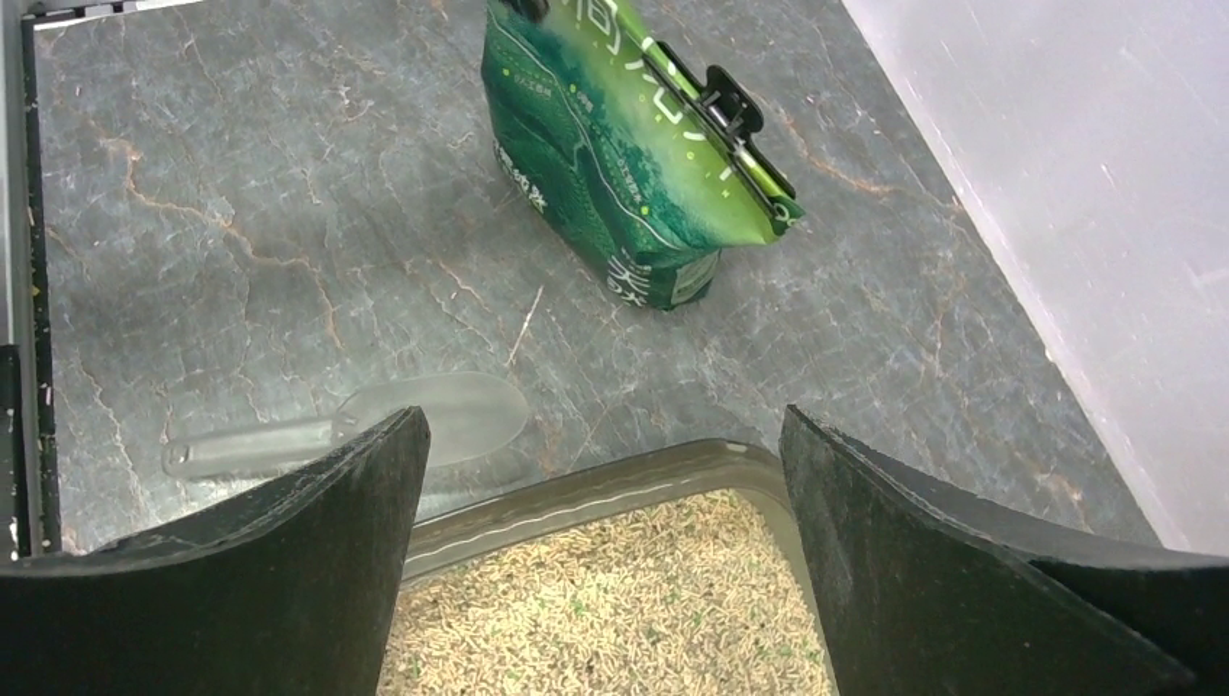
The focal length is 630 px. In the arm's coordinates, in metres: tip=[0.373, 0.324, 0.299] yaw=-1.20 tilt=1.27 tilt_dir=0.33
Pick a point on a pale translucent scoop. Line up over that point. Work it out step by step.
Pale translucent scoop: at (476, 406)
Going straight down, the gripper lands at: (554, 534)
Gap right in the image: about -0.056 m
Gap up in the image: about 0.087 m
Image right, in the arm's axes = (cos(yaw), sin(yaw)) = (cos(-1.20), sin(-1.20)) = (0.362, -0.932)
Image up, in the arm's axes = (-sin(yaw), cos(yaw)) = (0.932, 0.362)
Move = gap right * image right + gap up * image up = -0.056 * (0.362, -0.932) + 0.087 * (0.932, 0.362) = (0.061, 0.084) m
Goal = tip + move = (0.373, 0.324) + (0.061, 0.084) = (0.434, 0.408) m
Distance to move = sqrt(0.061^2 + 0.084^2) = 0.104 m
Already lined up (within 0.02 m)? 0.104 >= 0.02, so no
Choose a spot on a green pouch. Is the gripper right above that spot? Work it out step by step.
Green pouch: at (629, 155)
Going straight down, the gripper lands at: (554, 534)
Gap right in the image: about 0.031 m
Gap up in the image: about 0.193 m
Image right, in the arm's axes = (cos(yaw), sin(yaw)) = (cos(-1.20), sin(-1.20)) = (0.362, -0.932)
Image up, in the arm's axes = (-sin(yaw), cos(yaw)) = (0.932, 0.362)
Move = gap right * image right + gap up * image up = 0.031 * (0.362, -0.932) + 0.193 * (0.932, 0.362) = (0.191, 0.041) m
Goal = tip + move = (0.373, 0.324) + (0.191, 0.041) = (0.564, 0.365) m
Distance to move = sqrt(0.191^2 + 0.041^2) = 0.195 m
Lined up (within 0.02 m)? 0.195 >= 0.02, so no
